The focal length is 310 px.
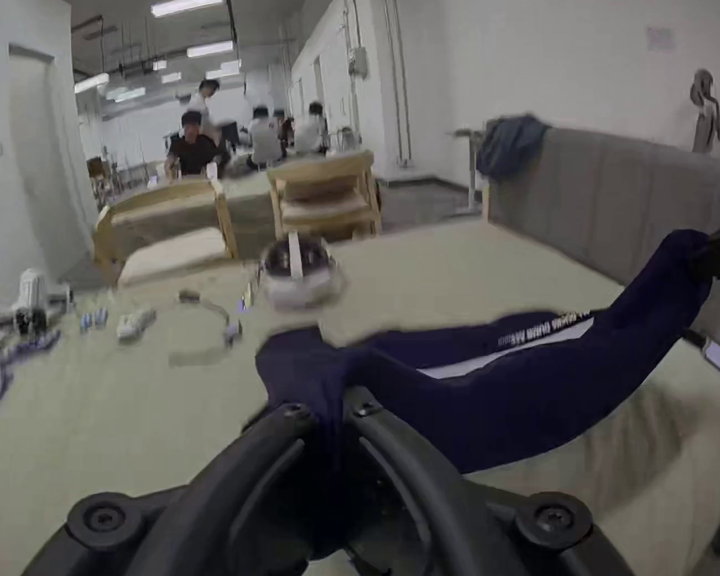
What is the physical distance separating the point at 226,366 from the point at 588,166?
38.85 inches

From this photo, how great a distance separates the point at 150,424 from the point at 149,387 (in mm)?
95

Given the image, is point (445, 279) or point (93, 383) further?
point (445, 279)

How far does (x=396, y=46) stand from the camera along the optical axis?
2.962 m

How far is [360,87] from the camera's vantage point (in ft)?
12.318

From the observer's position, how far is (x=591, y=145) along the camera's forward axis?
0.632m

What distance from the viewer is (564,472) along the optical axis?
1.005ft

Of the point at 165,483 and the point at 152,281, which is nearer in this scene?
the point at 165,483

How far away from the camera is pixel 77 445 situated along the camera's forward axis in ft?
1.100

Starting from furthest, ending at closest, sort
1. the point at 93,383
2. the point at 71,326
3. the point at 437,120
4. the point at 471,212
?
1. the point at 437,120
2. the point at 471,212
3. the point at 71,326
4. the point at 93,383

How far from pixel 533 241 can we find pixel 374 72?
339.6 cm

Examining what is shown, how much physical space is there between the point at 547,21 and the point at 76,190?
4.639 m

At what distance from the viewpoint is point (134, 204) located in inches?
46.35

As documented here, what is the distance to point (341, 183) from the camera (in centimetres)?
169.2

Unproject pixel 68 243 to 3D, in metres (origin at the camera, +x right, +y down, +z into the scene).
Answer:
(-2.848, -0.374, 2.174)

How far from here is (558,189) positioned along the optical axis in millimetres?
794

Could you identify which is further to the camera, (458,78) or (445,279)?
(458,78)

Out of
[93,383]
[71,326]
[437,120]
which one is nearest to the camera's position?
[93,383]

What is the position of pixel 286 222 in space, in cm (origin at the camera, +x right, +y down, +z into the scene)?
(-37.7, -33.6, 156.9)

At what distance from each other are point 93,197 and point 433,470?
409.2 cm

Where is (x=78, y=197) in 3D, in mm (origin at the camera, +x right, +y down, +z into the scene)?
(-2998, -913, 2355)

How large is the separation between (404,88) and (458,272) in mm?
3381

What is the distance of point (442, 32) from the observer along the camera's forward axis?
2.641 meters
